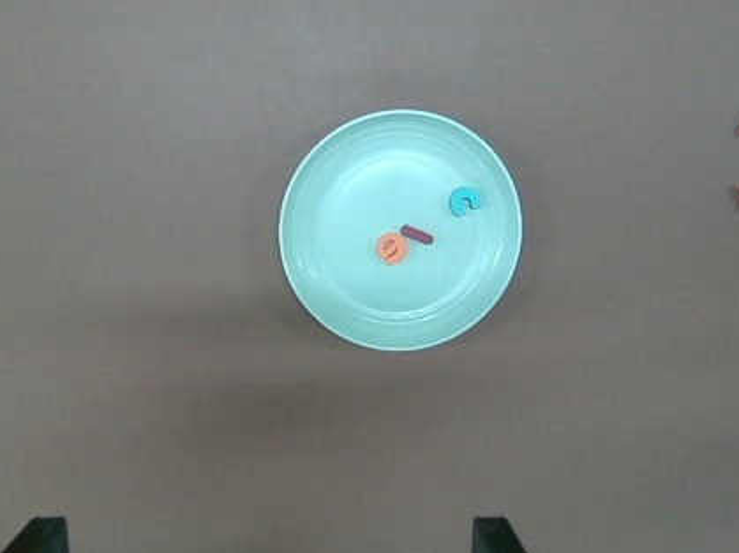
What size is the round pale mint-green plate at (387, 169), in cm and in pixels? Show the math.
Real size ≈ 19.7 cm
Edge pixels: (279, 229), (521, 229)
Size in the image = 521 - 279 = 242 px
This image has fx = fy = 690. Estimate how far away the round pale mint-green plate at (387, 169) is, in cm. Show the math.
Depth = focal length × real size / size in the image = 690 × 19.7 / 242 = 56.2 cm
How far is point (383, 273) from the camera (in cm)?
58.2
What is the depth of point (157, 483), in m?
0.622
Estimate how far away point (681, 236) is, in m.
0.581
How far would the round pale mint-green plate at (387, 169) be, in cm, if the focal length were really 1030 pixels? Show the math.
Depth = focal length × real size / size in the image = 1030 × 19.7 / 242 = 83.8 cm
